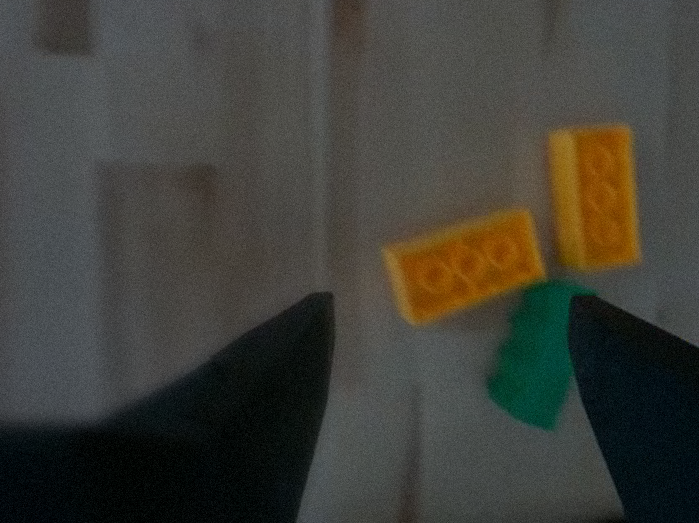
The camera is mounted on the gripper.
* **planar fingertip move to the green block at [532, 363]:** Right 4.3 centimeters and down 8.3 centimeters
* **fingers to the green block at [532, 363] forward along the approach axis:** 10.9 centimeters
